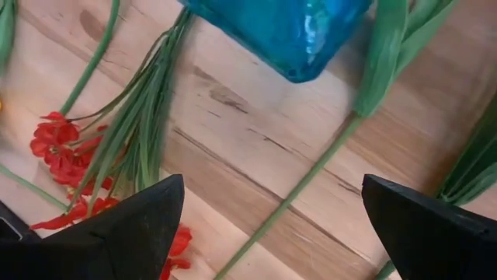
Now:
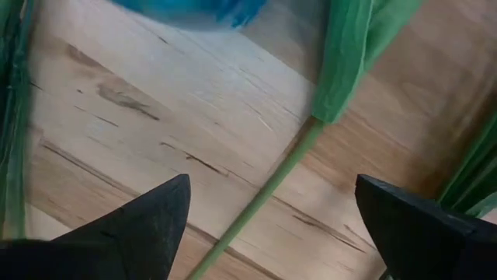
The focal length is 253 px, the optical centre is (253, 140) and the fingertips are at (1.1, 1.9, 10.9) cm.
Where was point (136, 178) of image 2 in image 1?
[228, 152]
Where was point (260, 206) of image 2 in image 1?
[314, 176]
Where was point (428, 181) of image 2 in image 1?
[446, 162]
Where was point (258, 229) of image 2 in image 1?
[313, 192]
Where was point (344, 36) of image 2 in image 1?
[380, 59]
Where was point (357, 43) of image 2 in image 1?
[389, 63]
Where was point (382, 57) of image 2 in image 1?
[406, 71]
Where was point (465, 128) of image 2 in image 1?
[476, 121]
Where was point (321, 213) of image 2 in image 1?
[359, 183]
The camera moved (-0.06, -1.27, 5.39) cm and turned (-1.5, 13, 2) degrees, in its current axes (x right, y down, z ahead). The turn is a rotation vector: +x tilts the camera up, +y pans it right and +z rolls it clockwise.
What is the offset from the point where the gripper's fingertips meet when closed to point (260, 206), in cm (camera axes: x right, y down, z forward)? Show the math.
In image 1: (314, 176)
Lens distortion: small
Without the rotation = (314, 176) rotated by (1.5, -13, -2) degrees = (256, 167)
Disparity in y = 167 - 206 = -39 px
Pixels from centre = 167 - 140 = 27 px
Depth = (focal length * move down - pixels from centre * move ahead) / disparity = (253 * (-1.27) - 27 * 5.39) / (-39) = (-321.31 - 145.53) / (-39) = -466.84 / (-39) = 12.0 cm
Right of the camera = (x - centre x) * depth / focal length = (260 - 253) * 12.0 / 253 = 0.3 cm
Down from the camera = (y - centre y) * depth / focal length = (206 - 140) * 12.0 / 253 = 3.1 cm
Offset = (right, down, depth) - fingertips = (0.3, 3.1, 12.0) - (1.1, 1.9, 10.9) = (-0.8, 1.2, 1.1) cm
Is that point where the fingertips would close? maybe
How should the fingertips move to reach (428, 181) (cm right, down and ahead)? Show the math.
In image 1: (446, 162)
Lens distortion: small
Without the rotation = (446, 162) rotated by (1.5, -13, -2) degrees = (368, 148)
Disparity in x = 368 - 428 = -60 px
Pixels from centre = 368 - 253 = 115 px
Depth = (focal length * move right - pixels from centre * move ahead) / disparity = (253 * (-0.06) - 115 * 5.39) / (-60) = (-15.18 - 619.85) / (-60) = -635.03 / (-60) = 10.6 cm
Right of the camera = (x - centre x) * depth / focal length = (428 - 253) * 10.6 / 253 = 7.3 cm
Down from the camera = (y - centre y) * depth / focal length = (181 - 140) * 10.6 / 253 = 1.7 cm
Offset = (right, down, depth) - fingertips = (7.3, 1.7, 10.6) - (1.1, 1.9, 10.9) = (6.2, -0.2, -0.3) cm
Is that point where the fingertips would close? no
